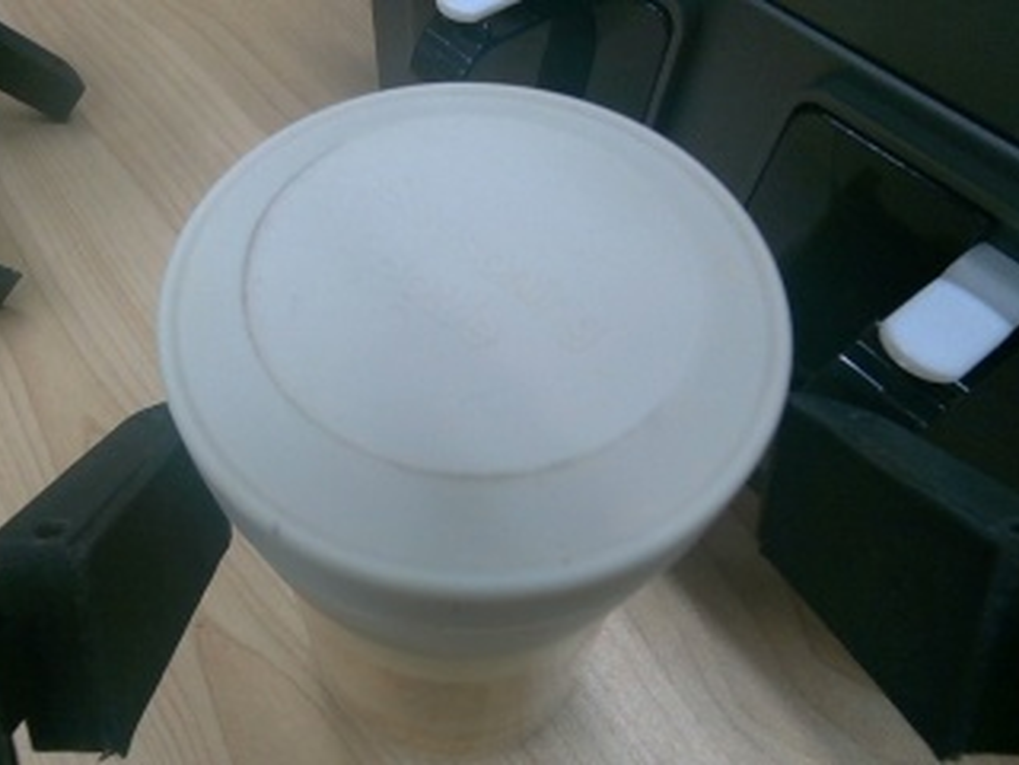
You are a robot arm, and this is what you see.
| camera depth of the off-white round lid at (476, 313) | 0.072 metres. |
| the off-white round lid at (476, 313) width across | 0.064 metres. |
